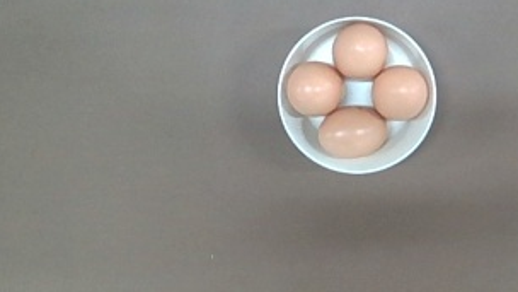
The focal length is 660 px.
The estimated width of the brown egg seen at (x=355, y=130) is 5 centimeters.
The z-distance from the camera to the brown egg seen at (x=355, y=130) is 51 centimeters.
